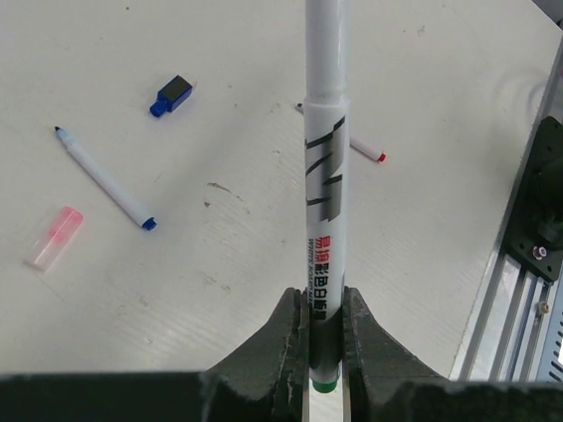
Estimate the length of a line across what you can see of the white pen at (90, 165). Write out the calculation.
Physical size ≈ 8.6 cm
Edges: (55, 129), (153, 228)
Size in pixels = √((153 − 55)² + (228 − 129)²) = 139 px
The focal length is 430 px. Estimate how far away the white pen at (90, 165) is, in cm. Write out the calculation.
Distance from the camera = focal length × physical size / size in pixels = 430 × 8.6 / 139 = 26.6 cm
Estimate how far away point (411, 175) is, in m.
0.392
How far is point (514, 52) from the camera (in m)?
0.519
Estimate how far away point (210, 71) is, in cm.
33.3
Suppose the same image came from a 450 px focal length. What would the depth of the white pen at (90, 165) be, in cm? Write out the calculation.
Distance from the camera = focal length × physical size / size in pixels = 450 × 8.6 / 139 = 27.8 cm
